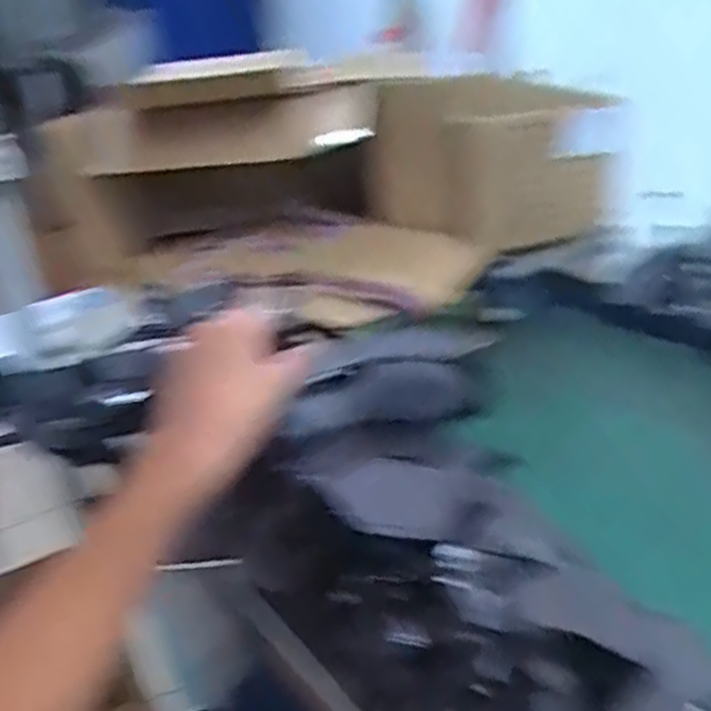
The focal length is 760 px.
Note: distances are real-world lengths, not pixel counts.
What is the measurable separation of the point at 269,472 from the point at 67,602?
0.769 ft

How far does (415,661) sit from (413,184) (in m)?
0.989

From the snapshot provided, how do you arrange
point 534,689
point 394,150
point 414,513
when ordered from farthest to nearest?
1. point 394,150
2. point 414,513
3. point 534,689

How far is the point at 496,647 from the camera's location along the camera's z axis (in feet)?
1.601

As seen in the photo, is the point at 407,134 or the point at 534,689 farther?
the point at 407,134

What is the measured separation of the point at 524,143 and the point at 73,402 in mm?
808

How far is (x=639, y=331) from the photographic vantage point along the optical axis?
3.358ft

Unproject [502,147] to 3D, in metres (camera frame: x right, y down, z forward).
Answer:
(0.235, -0.332, 1.217)

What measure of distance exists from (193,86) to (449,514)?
825 millimetres

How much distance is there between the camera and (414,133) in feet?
4.167

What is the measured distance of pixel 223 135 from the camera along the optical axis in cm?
127.0

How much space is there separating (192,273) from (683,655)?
0.980 meters

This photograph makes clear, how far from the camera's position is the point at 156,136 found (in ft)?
4.236

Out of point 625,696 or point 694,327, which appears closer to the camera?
point 625,696

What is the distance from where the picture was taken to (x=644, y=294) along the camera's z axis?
3.445ft

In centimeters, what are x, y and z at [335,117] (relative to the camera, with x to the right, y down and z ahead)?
(-3.5, -40.4, 129.0)

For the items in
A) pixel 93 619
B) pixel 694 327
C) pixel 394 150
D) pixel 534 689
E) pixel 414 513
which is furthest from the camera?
pixel 394 150

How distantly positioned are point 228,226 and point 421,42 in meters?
1.101

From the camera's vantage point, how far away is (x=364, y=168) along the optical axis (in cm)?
139.0

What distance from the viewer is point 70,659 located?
42.9 cm

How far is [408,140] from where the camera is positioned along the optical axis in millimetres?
1286

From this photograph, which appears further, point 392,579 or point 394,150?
point 394,150

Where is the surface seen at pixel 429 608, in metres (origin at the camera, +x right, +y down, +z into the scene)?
(0.051, 0.175, 0.527)
